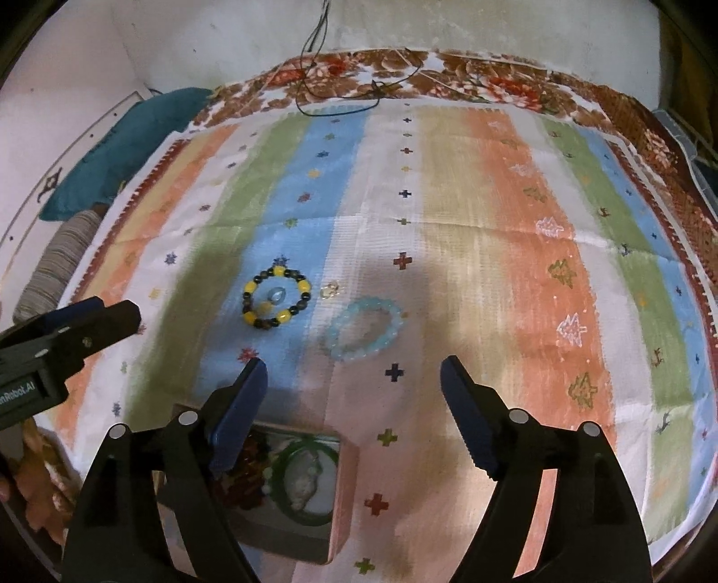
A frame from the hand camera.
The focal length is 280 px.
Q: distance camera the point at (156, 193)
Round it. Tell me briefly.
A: It's about 0.48 m away.
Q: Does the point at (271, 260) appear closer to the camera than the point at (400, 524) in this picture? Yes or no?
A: no
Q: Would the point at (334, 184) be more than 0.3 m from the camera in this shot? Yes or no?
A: yes
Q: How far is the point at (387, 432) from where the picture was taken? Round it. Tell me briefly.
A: Approximately 0.20 m.
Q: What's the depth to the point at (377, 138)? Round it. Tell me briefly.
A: It's about 0.43 m away.
